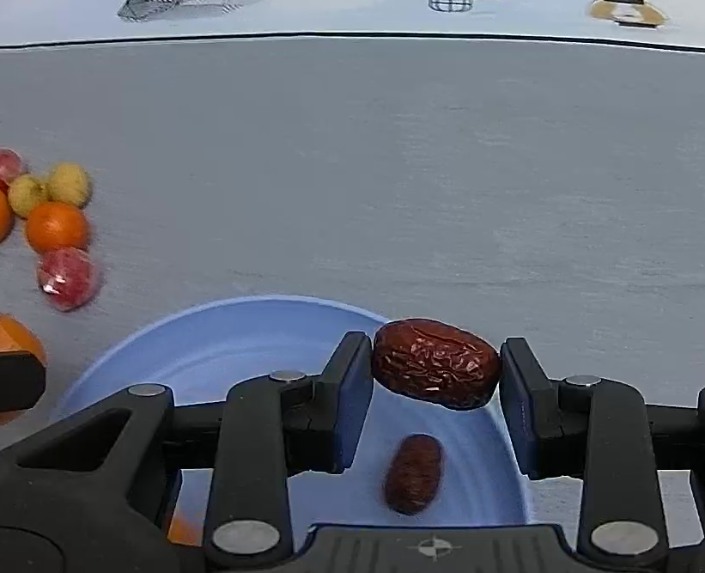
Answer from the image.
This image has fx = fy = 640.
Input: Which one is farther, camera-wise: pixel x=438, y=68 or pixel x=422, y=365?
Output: pixel x=438, y=68
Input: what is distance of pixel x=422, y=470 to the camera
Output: 0.237 m
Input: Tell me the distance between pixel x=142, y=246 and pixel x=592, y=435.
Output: 0.296 m
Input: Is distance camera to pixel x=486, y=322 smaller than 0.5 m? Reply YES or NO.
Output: YES
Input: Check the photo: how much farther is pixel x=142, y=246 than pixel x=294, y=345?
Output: 0.057 m
